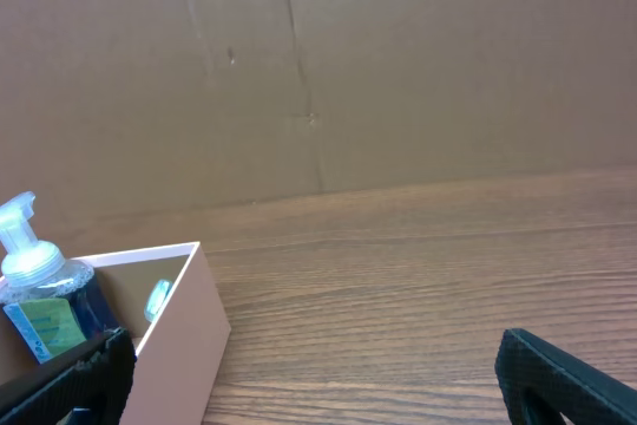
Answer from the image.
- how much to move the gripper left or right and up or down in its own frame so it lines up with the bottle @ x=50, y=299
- 8.5 inches left, 5.0 inches down
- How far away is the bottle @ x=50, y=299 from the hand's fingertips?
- 12.2 inches
